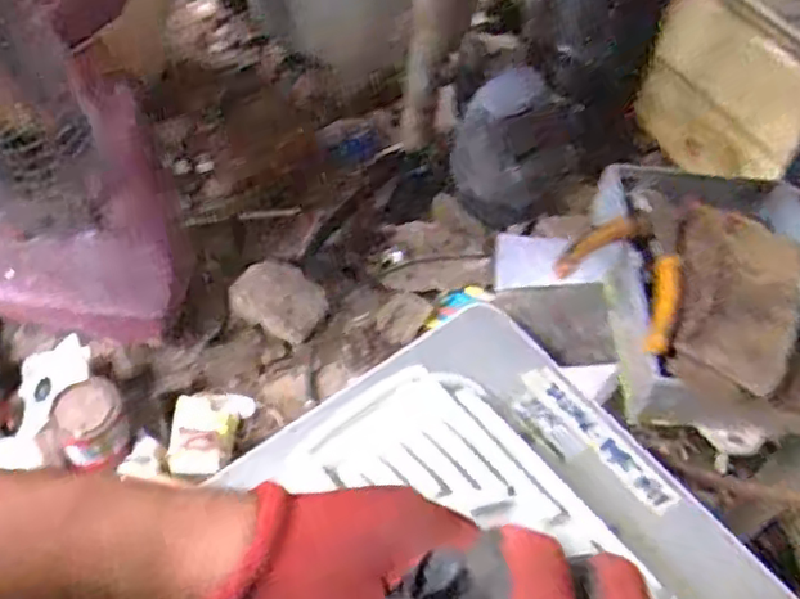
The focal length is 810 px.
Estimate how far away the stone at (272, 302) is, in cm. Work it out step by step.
Edges: (238, 275), (322, 321)
Real span ≈ 12.0 cm
Apparent span = √((322 − 238)² + (321 − 275)²) = 96 px
Depth = focal length × real span / apparent span = 810 × 12.0 / 96 = 101.2 cm
